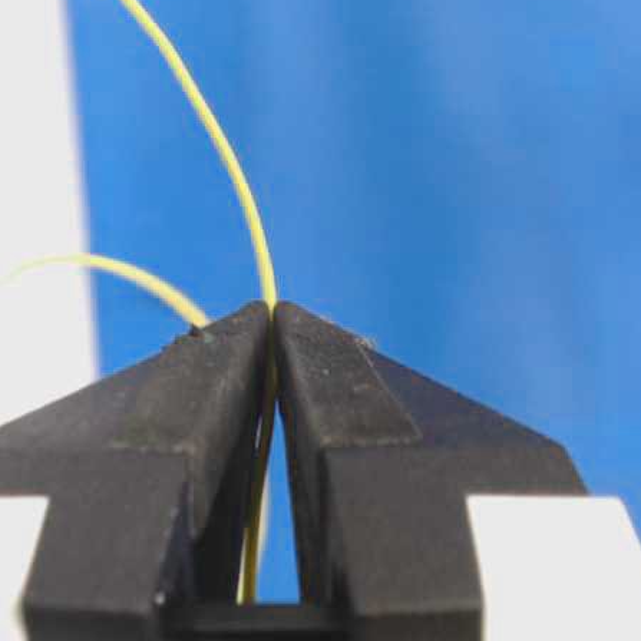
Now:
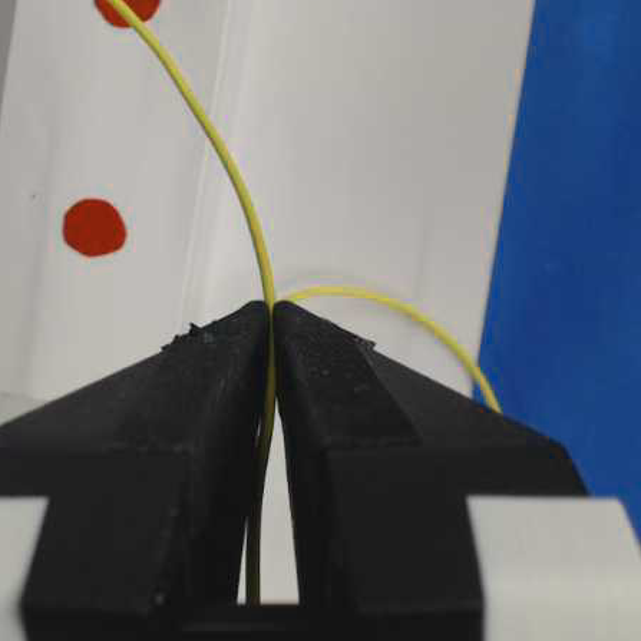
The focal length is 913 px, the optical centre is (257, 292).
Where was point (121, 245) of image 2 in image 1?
out of view
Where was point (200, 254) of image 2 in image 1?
out of view
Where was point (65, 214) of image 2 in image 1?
out of view
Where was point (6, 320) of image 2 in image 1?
out of view
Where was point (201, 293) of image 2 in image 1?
out of view
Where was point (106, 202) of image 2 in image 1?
out of view
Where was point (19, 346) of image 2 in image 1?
out of view
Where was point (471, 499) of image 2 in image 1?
on the gripper
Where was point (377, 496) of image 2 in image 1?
on the gripper
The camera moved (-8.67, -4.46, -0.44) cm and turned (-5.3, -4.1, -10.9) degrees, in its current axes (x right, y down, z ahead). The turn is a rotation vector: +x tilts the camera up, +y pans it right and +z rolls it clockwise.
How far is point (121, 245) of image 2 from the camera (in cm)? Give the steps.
Match in image 1: out of view, so can't triangulate
Depth ≈ 24.2 cm
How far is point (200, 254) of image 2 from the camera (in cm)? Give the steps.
Match in image 1: out of view, so can't triangulate
Depth ≈ 25.7 cm
